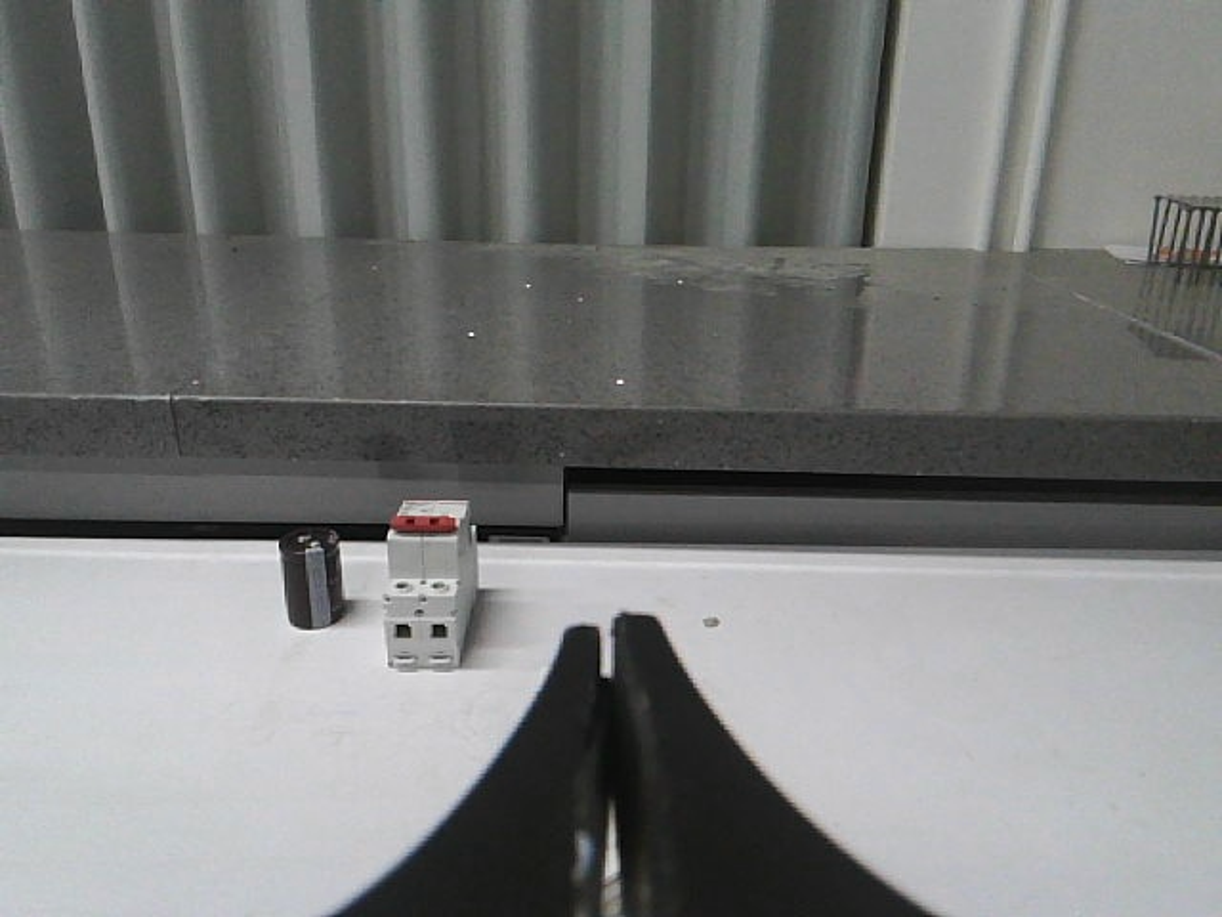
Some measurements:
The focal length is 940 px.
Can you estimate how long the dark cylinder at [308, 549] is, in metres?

0.051 metres

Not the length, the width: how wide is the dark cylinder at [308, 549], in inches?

1.1 inches

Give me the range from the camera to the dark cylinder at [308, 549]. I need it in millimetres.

475 millimetres

